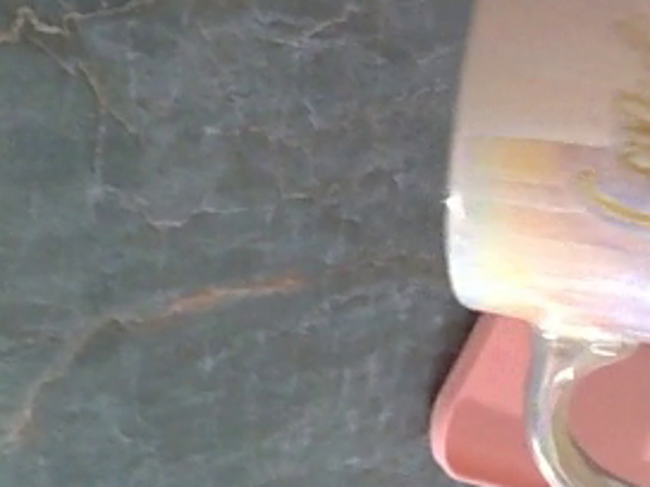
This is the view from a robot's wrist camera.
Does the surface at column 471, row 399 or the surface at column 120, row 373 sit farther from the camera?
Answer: the surface at column 471, row 399
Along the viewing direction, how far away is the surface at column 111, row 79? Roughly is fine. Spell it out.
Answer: two hundred sixty-three millimetres
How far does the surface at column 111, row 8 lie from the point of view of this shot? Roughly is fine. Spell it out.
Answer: two hundred fifty-four millimetres
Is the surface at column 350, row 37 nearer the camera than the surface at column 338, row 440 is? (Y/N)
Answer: Y
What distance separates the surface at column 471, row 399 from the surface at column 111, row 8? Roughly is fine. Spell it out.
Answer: two hundred fifty millimetres
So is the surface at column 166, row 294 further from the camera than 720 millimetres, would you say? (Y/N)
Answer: N
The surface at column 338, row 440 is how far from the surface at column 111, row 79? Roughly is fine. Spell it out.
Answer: one hundred eighty-four millimetres
